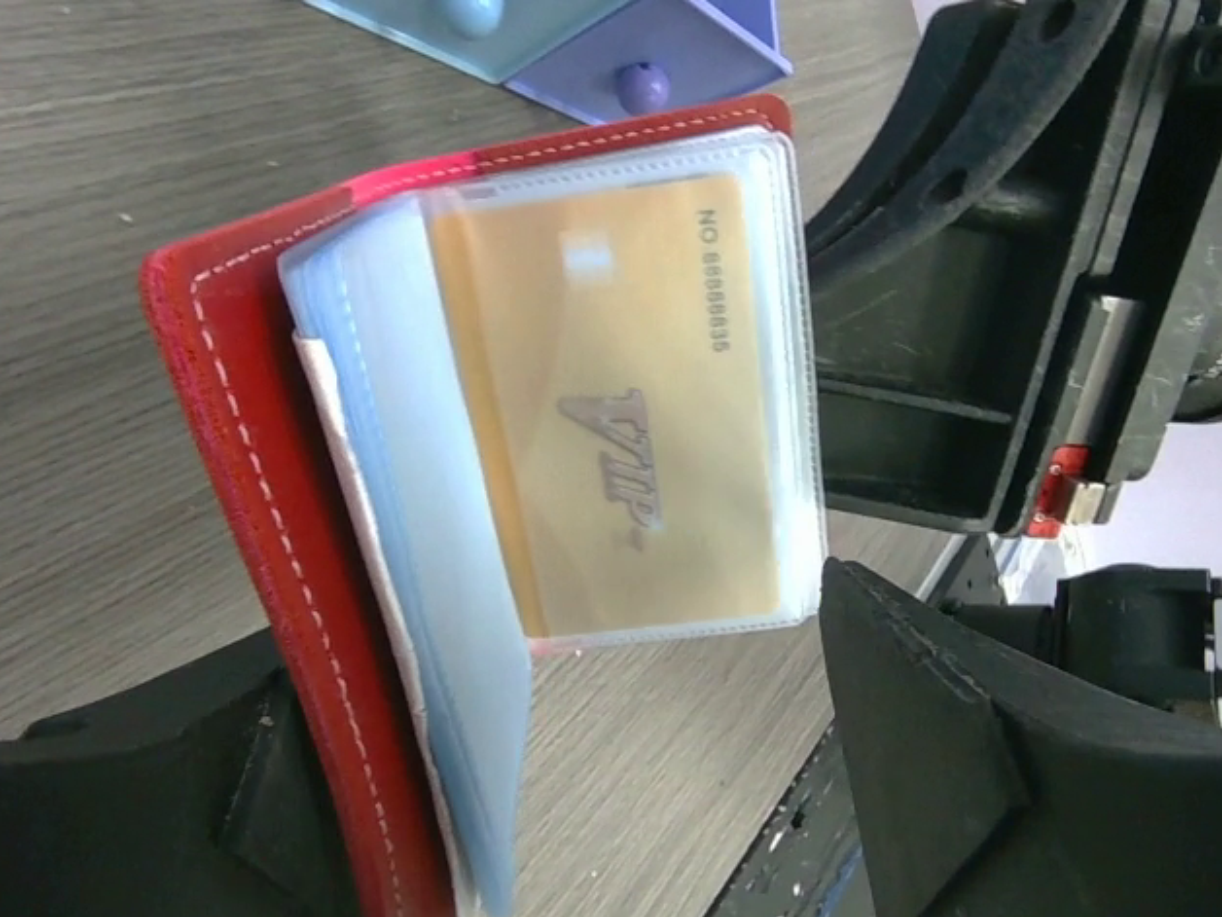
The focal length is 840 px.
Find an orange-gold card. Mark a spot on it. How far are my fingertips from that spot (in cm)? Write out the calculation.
Where the fingertips would meet: at (622, 573), depth ≈ 14.9 cm
Orange-gold card: at (596, 281), depth ≈ 11.6 cm
Forward = object depth − fingertip depth = 11.6 − 14.9 = -3.3 cm
Right of the fingertips ≈ -0.3 cm
Down from the fingertips ≈ -4.4 cm
Straight-line distance = √(forward² + right² + down²) = √((-3.3)² + (-0.3)² + (-4.4)²) = 5.5 cm
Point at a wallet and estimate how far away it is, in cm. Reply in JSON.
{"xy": [213, 296], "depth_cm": 7.1}
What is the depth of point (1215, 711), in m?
0.382
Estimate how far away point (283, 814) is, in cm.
8.7
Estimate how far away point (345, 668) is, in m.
0.083
